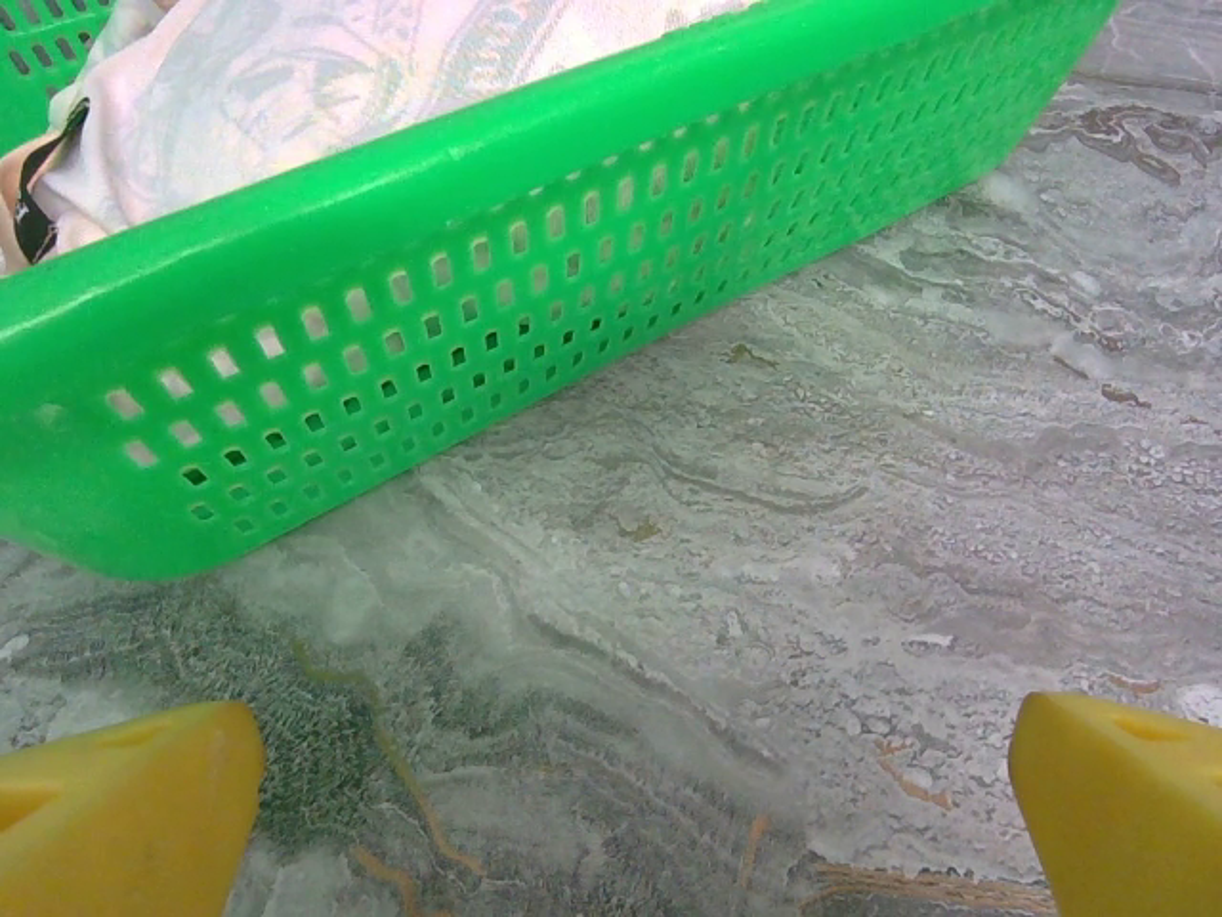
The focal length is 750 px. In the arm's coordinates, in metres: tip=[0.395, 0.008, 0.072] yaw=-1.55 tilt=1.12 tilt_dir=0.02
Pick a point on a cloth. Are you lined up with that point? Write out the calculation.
Cloth: pixel (214, 96)
Where the gripper would land, going straight down: (632, 839)
Error right in the image: about -0.104 m
Error up in the image: about 0.156 m
Image right, in the arm's axes = (cos(yaw), sin(yaw)) = (cos(-1.55), sin(-1.55)) = (0.021, -1.000)
Image up, in the arm's axes = (-sin(yaw), cos(yaw)) = (1.000, 0.021)
Move = error right * image right + error up * image up = -0.104 * (0.021, -1.000) + 0.156 * (1.000, 0.021) = (0.154, 0.107) m
Target = tip + move = (0.395, 0.008) + (0.154, 0.107) = (0.549, 0.115) m
Length of the move = sqrt(0.154^2 + 0.107^2) = 0.188 m
Lined up (within 0.02 m)? 0.188 >= 0.02, so no
